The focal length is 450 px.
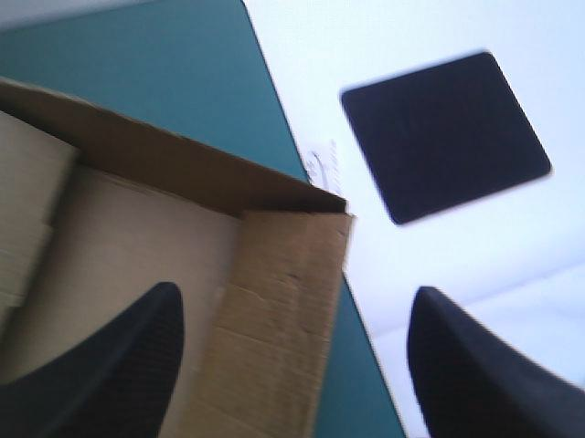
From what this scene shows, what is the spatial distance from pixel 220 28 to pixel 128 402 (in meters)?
0.384

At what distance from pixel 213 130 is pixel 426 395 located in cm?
31.5

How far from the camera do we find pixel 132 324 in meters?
0.094

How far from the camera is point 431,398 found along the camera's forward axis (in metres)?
0.104

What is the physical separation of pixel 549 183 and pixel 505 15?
0.598 ft

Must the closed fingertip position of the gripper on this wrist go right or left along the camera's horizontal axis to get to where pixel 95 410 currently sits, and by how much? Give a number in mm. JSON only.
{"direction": "left", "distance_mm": 32}

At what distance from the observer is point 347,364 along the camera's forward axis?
33.7cm

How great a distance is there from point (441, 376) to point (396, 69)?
1.239 feet

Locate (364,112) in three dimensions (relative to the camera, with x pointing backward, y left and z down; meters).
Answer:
(-0.417, -0.067, -0.079)

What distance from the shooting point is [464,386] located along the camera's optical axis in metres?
0.088

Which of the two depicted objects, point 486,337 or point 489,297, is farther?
point 489,297

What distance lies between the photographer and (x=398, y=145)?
0.411 m

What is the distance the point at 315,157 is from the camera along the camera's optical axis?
39.8 cm

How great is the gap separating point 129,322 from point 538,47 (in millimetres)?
492

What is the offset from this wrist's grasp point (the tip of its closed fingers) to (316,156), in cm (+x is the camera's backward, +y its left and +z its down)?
(-27.6, -2.1, -6.9)

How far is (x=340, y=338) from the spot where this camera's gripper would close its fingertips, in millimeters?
234

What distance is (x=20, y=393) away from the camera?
0.226ft

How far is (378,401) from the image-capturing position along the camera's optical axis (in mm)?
331

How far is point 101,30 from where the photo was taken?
1.329 ft

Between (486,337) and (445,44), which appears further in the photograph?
(445,44)

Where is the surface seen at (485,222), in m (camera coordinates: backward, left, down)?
(-0.397, -0.170, 0.021)

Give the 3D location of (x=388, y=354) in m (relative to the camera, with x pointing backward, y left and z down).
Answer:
(-0.355, -0.075, 0.123)

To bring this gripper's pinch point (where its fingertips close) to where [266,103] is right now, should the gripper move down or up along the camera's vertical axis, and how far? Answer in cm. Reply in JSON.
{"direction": "up", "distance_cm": 11.6}

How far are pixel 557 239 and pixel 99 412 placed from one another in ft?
1.375
